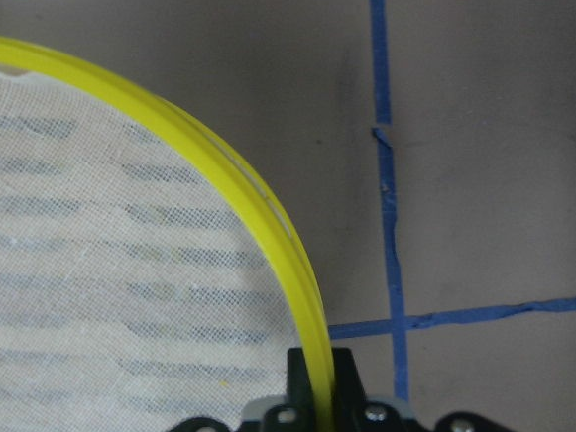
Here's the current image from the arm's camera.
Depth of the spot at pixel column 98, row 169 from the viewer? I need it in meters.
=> 0.15 meters
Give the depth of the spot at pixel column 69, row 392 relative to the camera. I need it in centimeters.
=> 17 centimeters
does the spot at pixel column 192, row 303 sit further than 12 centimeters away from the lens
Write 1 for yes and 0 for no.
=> 1
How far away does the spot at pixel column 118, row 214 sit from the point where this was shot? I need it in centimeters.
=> 16 centimeters
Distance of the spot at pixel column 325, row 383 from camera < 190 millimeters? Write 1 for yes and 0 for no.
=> 1
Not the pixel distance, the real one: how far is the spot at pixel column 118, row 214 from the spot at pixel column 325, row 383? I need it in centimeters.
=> 9 centimeters
